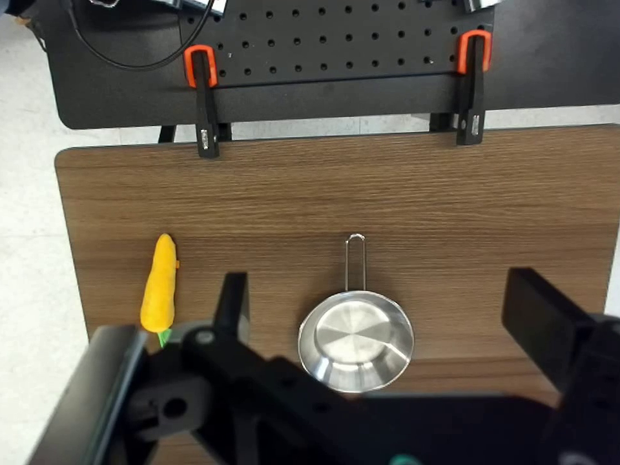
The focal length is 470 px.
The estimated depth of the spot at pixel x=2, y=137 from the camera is 46 inches.
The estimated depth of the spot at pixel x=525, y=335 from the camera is 6 inches.
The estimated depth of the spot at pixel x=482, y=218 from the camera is 21 inches.
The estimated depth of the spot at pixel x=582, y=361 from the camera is 4 inches.
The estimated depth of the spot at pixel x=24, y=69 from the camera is 44 inches.
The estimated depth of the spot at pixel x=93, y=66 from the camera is 18 inches.
